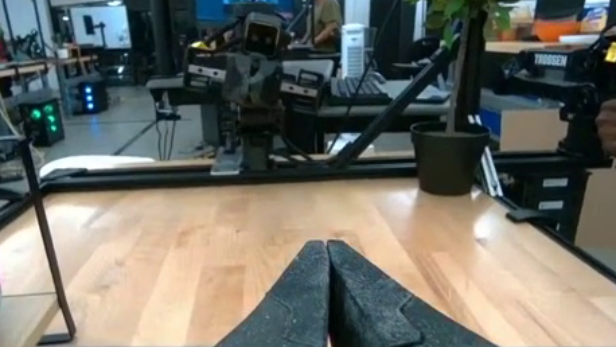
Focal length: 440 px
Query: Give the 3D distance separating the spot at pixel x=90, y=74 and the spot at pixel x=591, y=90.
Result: It comes to 5.157 meters.
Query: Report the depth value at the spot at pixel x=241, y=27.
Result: That's 0.616 meters.
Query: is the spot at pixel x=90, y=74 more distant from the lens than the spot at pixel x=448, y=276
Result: Yes
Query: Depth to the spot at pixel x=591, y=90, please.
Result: Close to 0.734 meters.
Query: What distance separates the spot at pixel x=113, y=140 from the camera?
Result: Depth: 3.904 meters.
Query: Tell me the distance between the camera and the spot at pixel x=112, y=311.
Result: It's about 0.398 meters away.
